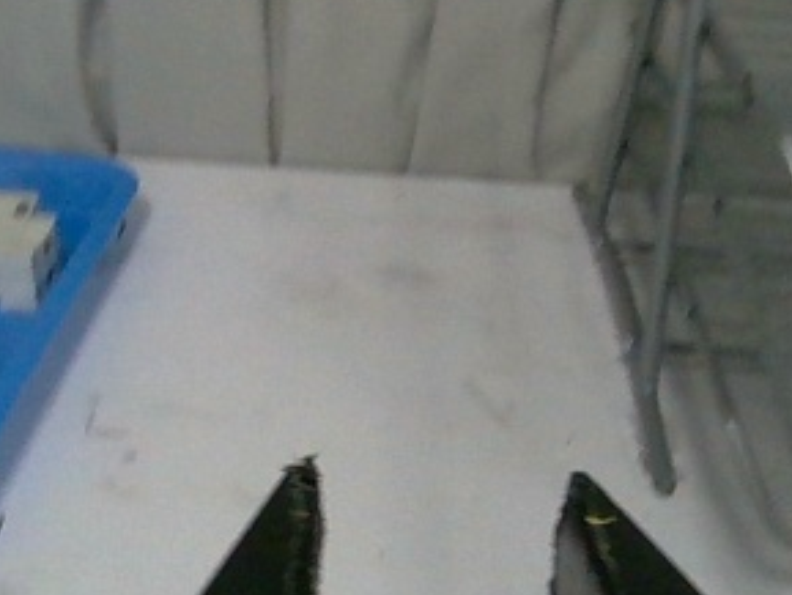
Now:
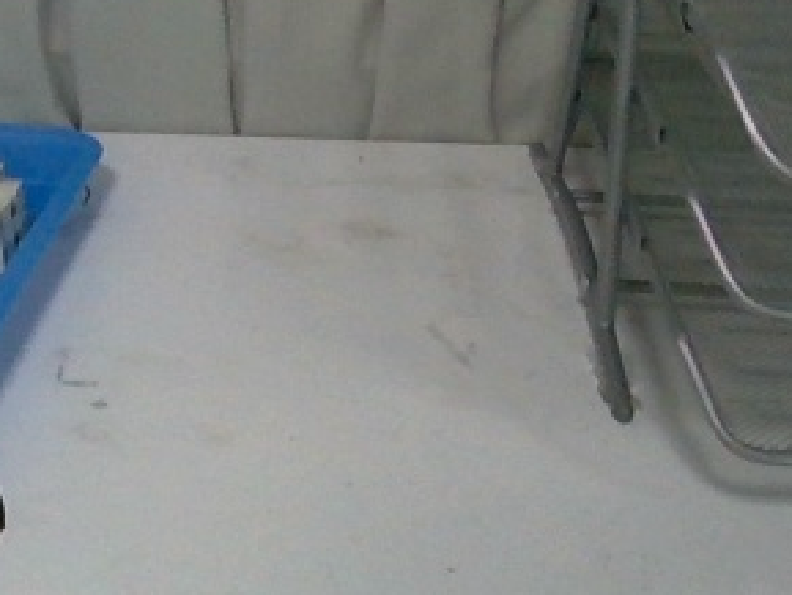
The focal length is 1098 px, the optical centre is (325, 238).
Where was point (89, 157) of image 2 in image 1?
[125, 191]
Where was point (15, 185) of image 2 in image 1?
[50, 220]
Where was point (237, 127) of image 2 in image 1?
[275, 159]
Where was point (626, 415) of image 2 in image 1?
[667, 488]
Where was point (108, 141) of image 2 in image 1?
[144, 171]
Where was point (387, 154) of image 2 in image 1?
[427, 191]
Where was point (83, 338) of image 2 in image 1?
[114, 384]
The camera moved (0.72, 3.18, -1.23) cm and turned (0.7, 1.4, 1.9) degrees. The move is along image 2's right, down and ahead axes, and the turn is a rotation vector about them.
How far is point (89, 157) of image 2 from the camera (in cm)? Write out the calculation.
In image 1: (125, 191)
Lens distortion: small
With the camera's turn undone = (125, 191) rotated by (-0.7, -1.4, -1.9) degrees = (96, 211)
Shift in y = 211 - 157 = 54 px
Pixels from centre = 211 - 238 = -27 px
Depth = (focal length × move down - pixels from centre × move ahead) / shift = (1098 × 3.18 - (-27) × (-1.23)) / 54 = (3491.64 - 33.21) / 54 = 3458.43 / 54 = 64.0 cm
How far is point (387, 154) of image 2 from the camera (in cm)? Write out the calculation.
In image 1: (427, 191)
Lens distortion: small
With the camera's turn undone = (427, 191) rotated by (-0.7, -1.4, -1.9) degrees = (399, 202)
Shift in y = 202 - 154 = 48 px
Pixels from centre = 202 - 238 = -36 px
Depth = (focal length × move down - pixels from centre × move ahead) / shift = (1098 × 3.18 - (-36) × (-1.23)) / 48 = (3491.64 - 44.28) / 48 = 3447.36 / 48 = 71.8 cm
